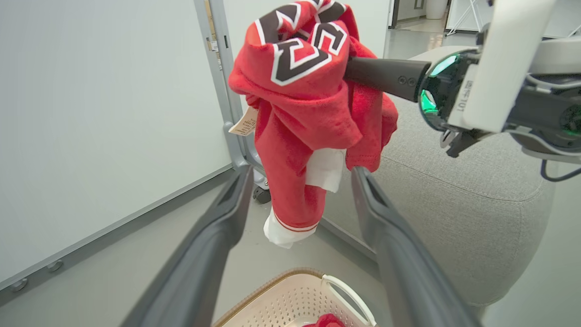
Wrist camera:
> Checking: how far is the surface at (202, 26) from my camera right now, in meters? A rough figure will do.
approx. 0.68 meters
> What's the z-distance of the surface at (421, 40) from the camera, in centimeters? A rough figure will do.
approx. 338 centimeters
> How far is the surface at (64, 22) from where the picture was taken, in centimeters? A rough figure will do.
approx. 48 centimeters
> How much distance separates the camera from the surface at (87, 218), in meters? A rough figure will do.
approx. 0.65 meters
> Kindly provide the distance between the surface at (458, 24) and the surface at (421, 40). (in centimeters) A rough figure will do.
approx. 56 centimeters
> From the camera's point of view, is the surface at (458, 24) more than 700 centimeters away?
no
